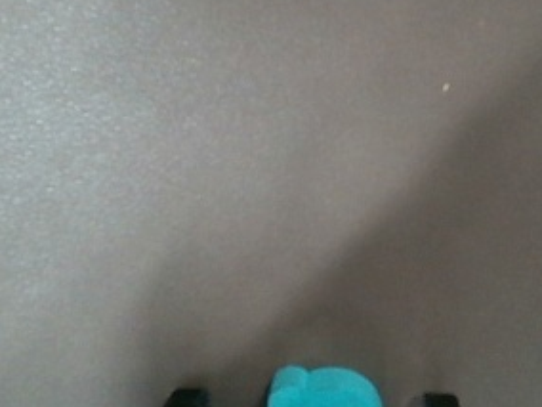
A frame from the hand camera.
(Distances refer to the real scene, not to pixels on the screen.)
<question>Between point <222, 257> and point <396, 379>, how far is it?</question>
<answer>approximately 44 millimetres</answer>
<question>Distance from point <155, 396> to point <56, 149>?</question>
<answer>approximately 54 millimetres</answer>
<question>How far does the camera sit from point <56, 149>?</question>
<answer>approximately 148 millimetres</answer>
<question>If I'm looking through this camera, how far away is point <155, 396>?</question>
<answer>approximately 160 millimetres</answer>
